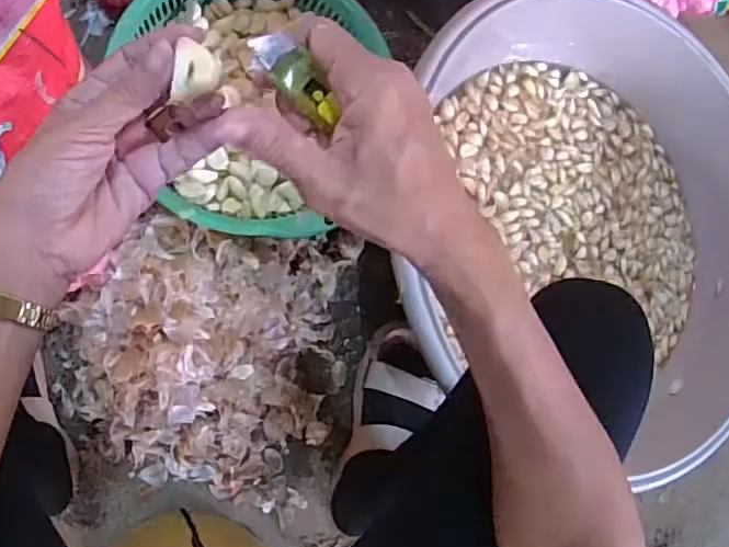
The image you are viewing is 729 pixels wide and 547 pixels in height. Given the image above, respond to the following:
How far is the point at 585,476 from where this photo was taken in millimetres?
330

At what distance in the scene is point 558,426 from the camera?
32.9 centimetres

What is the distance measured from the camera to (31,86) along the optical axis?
459 millimetres

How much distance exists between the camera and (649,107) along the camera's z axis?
0.905 metres

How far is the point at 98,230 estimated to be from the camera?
1.015 feet

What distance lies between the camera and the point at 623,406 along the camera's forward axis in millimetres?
404

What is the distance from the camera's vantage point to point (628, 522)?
335 millimetres

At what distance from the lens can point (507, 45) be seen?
0.852m

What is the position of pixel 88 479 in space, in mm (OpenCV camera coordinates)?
(-319, 244, 724)

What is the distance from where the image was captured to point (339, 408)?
81.2cm
